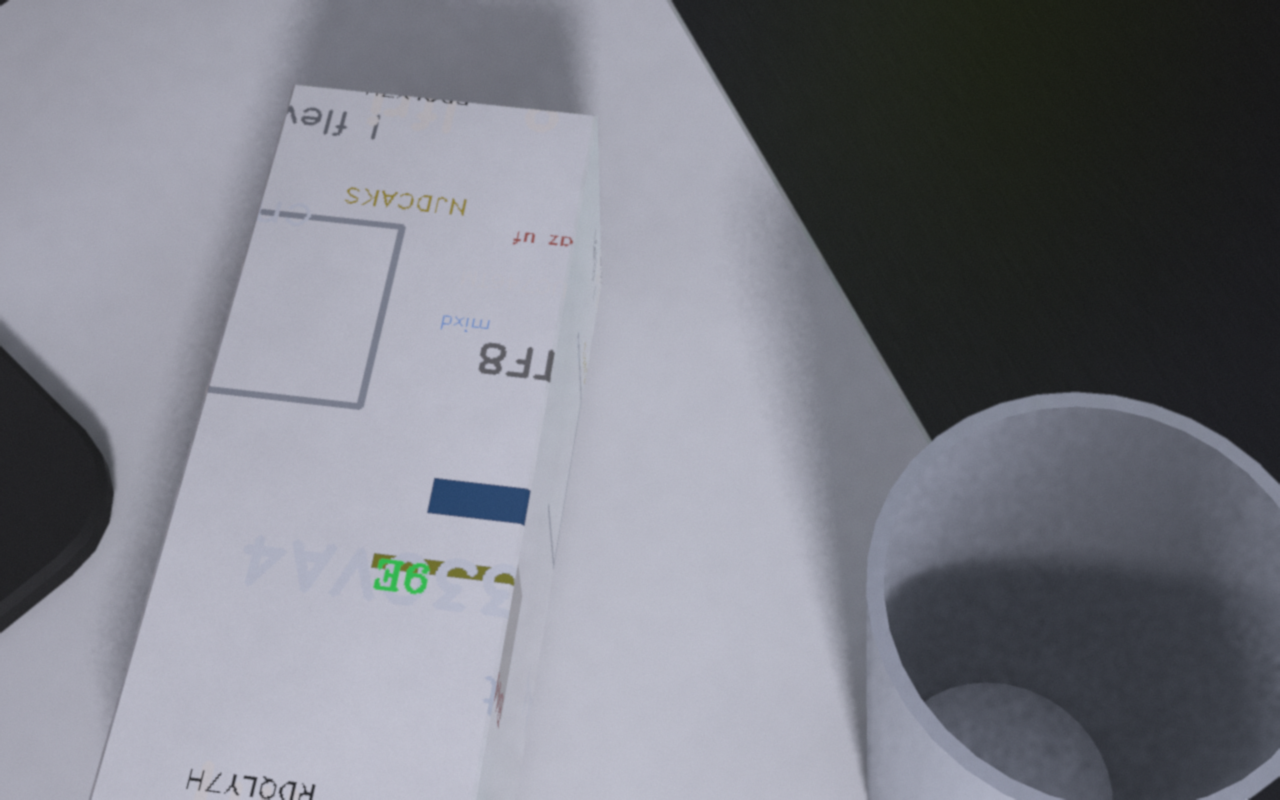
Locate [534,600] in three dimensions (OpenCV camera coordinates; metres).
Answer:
(-0.023, 0.044, 0.403)

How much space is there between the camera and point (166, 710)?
0.35m

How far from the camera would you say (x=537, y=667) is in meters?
0.43

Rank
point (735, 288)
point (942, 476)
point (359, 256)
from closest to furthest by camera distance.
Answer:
1. point (942, 476)
2. point (359, 256)
3. point (735, 288)

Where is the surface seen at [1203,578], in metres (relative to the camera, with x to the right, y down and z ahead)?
(0.108, 0.034, 0.354)

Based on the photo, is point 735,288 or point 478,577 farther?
point 735,288

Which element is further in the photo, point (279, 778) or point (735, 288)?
point (735, 288)

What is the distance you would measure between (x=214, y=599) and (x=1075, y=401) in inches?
6.65

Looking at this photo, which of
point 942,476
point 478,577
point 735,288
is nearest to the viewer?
point 942,476

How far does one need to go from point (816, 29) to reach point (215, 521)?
105.4cm

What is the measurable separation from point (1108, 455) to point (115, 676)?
230 millimetres

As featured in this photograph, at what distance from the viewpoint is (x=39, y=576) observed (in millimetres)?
428

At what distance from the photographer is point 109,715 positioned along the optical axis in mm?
421

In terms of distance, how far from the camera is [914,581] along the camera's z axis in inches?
14.28

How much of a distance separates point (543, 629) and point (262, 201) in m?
0.12

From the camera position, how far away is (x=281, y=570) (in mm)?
363

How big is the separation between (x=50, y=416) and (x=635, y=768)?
16.7 cm

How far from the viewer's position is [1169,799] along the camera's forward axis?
0.37 meters

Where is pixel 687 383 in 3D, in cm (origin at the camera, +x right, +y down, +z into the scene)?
(1.2, -0.4, 46.6)

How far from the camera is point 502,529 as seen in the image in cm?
36.7

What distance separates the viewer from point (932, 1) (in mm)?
1370

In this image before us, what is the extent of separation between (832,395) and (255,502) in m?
0.16
